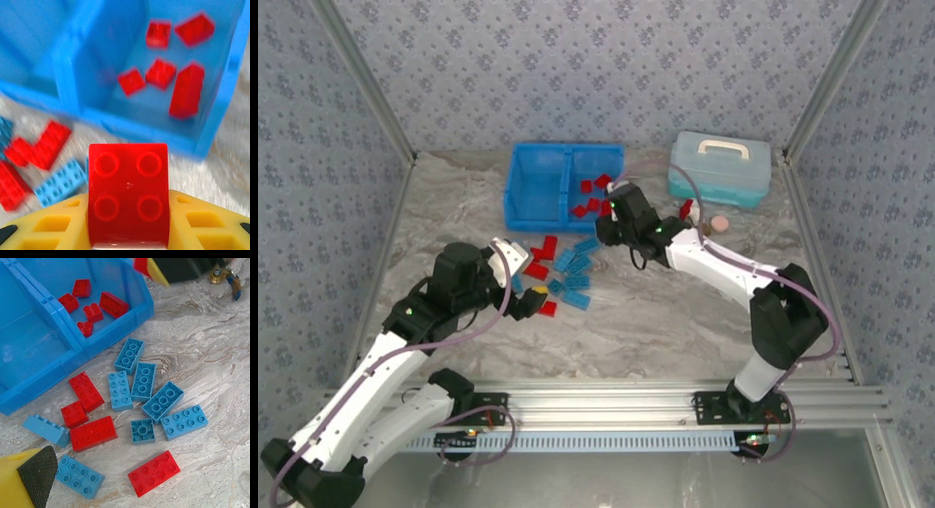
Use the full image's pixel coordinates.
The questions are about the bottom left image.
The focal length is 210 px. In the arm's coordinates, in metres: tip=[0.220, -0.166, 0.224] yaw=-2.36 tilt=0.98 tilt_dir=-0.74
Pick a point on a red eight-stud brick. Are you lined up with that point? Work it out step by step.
Red eight-stud brick: pixel (153, 472)
Going straight down, the gripper lands at: (164, 488)
Offset right in the picture: about -0.014 m
Offset up in the picture: about 0.018 m
Picture right, in the arm's axes = (cos(yaw), sin(yaw)) = (cos(-2.36), sin(-2.36)) = (-0.710, -0.704)
Picture up, in the arm's axes = (-sin(yaw), cos(yaw)) = (0.704, -0.710)
Move = offset right * picture right + offset up * picture up = -0.014 * (-0.710, -0.704) + 0.018 * (0.704, -0.710) = (0.023, -0.003) m
Target = tip + move = (0.220, -0.166) + (0.023, -0.003) = (0.243, -0.169) m
Length of the move = sqrt(0.023^2 + (-0.003)^2) = 0.023 m
Lined up (within 0.02 m)? 0.023 >= 0.02, so no
